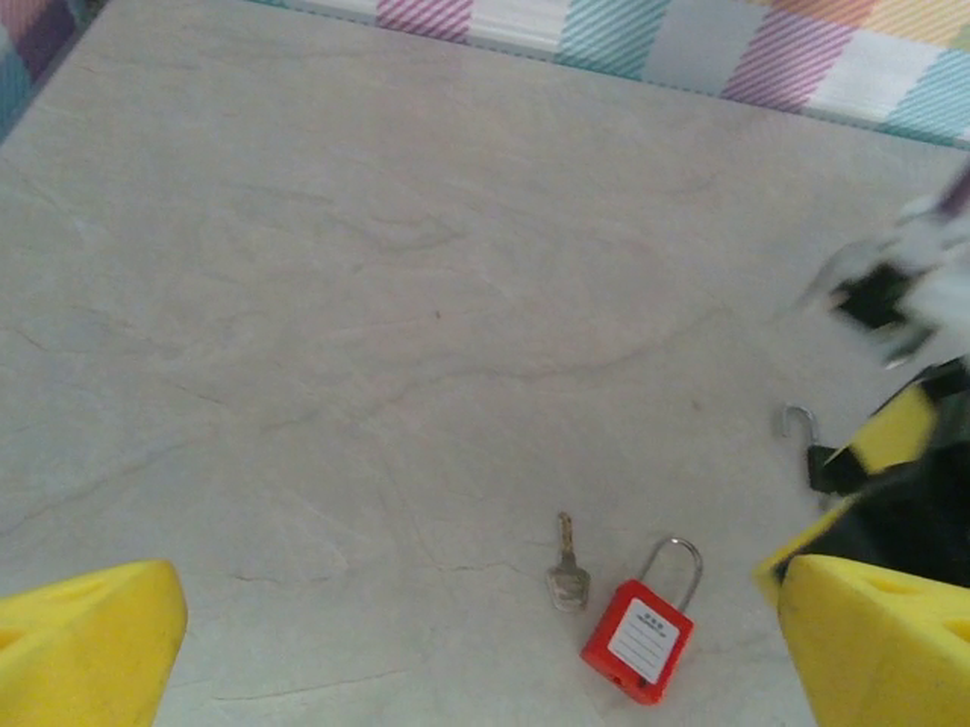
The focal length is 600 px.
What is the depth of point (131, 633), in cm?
8.1
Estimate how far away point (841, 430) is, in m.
0.402
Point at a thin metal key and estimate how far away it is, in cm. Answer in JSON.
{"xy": [567, 579], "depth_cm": 32.1}
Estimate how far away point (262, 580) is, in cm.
29.6
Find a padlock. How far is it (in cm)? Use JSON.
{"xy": [634, 647], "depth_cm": 29.0}
